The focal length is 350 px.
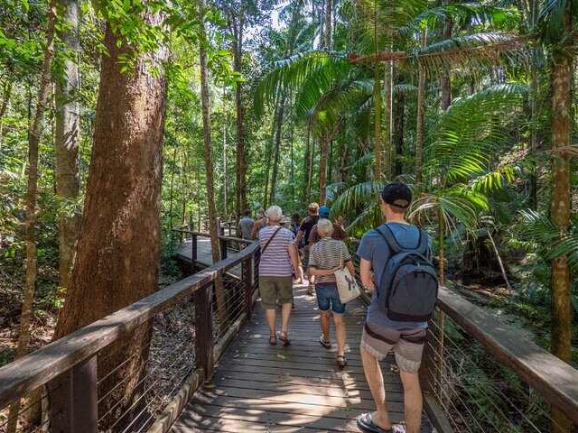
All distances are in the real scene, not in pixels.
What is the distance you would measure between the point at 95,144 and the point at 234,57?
10.1 m

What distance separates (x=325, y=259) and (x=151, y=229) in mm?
1741

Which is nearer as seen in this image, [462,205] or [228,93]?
[462,205]

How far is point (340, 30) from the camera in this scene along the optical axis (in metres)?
10.7

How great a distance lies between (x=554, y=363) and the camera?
4.59 feet

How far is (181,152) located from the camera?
23333mm

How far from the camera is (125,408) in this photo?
120 inches

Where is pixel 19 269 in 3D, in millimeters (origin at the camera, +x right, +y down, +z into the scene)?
(-5757, 1128, 7447)

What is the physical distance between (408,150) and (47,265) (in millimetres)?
11025

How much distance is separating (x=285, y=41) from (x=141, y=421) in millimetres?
19630

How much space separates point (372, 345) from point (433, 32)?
1083 cm

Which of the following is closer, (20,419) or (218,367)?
(218,367)

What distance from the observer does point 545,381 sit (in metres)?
1.28

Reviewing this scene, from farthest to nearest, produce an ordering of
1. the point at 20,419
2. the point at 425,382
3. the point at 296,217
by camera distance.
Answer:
the point at 296,217 > the point at 20,419 > the point at 425,382

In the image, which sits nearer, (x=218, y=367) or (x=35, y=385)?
(x=35, y=385)

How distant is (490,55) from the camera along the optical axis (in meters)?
4.00

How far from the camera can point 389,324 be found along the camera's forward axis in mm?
2196

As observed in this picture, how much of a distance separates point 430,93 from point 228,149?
566 inches

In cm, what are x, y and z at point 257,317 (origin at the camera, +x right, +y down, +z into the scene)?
(-49, 159, 544)

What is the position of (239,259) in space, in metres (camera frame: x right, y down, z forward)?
(-0.62, 0.54, 4.34)

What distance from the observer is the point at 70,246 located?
6383 mm

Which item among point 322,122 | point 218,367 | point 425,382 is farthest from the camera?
point 322,122

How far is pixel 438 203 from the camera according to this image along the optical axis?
320 centimetres
